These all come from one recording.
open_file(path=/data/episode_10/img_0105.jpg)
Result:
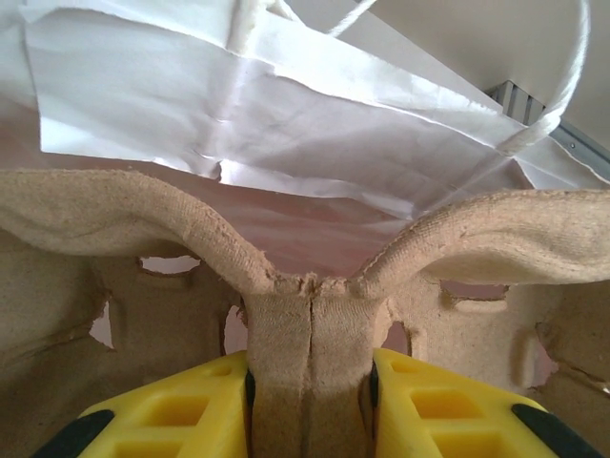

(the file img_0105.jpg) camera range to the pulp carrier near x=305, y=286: 7.1 cm.
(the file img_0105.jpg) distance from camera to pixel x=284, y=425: 7.1 cm.
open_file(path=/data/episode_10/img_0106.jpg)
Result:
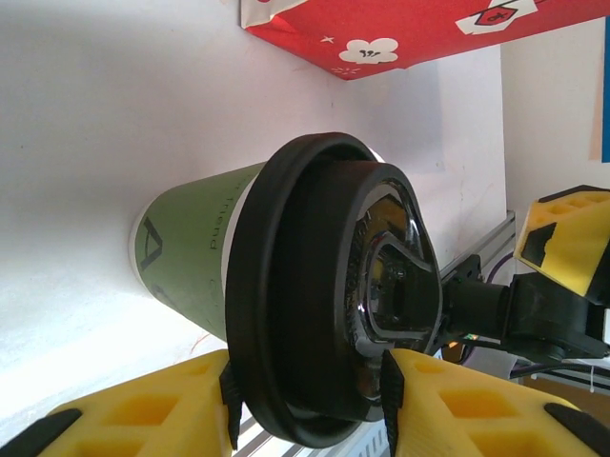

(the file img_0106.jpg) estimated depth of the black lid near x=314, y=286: 8.4 cm.
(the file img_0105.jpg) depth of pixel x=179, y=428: 5.9 cm.
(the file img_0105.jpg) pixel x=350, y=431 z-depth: 7.1 cm.
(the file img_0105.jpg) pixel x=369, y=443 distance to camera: 7.3 cm.
